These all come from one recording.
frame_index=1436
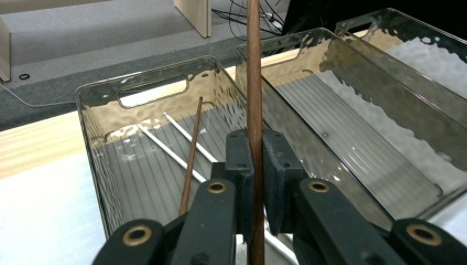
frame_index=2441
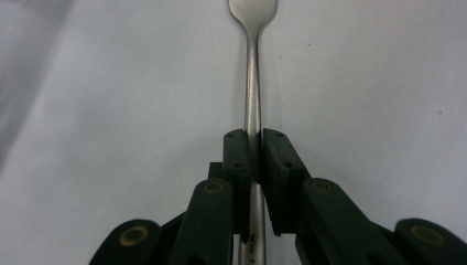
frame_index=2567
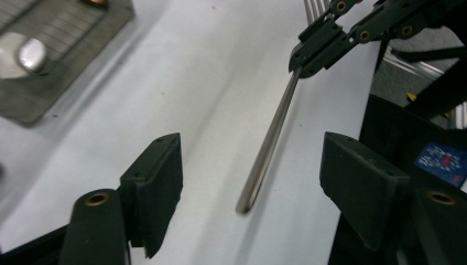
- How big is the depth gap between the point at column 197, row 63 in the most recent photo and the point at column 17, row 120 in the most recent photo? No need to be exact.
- 0.06m
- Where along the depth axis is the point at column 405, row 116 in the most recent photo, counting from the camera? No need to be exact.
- 0.36m
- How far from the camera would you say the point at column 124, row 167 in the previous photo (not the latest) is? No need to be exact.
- 0.11m
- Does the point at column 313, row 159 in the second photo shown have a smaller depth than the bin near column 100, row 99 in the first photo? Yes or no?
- yes
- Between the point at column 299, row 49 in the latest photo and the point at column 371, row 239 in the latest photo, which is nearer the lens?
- the point at column 371, row 239 in the latest photo
